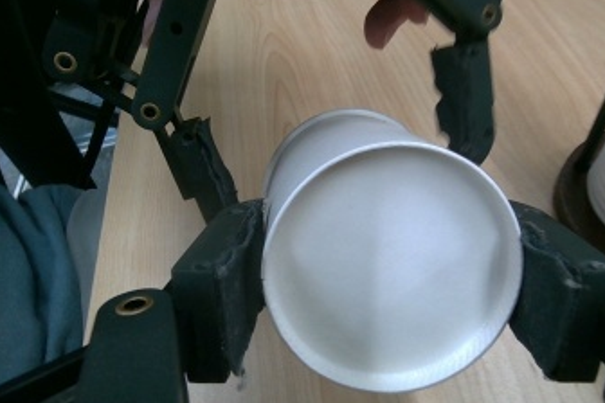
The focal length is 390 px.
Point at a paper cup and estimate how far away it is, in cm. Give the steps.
Position in the image: (395, 258)
Opposite edges: (265, 250), (521, 250)
Span in pixels = 521 - 265 = 256 px
Physical span ~ 5.3 cm
Distance from the camera = focal length * physical span / span in pixels = 390 * 5.3 / 256 = 8.1 cm
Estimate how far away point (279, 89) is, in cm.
29.2
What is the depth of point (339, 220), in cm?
8.2
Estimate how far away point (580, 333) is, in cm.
7.0
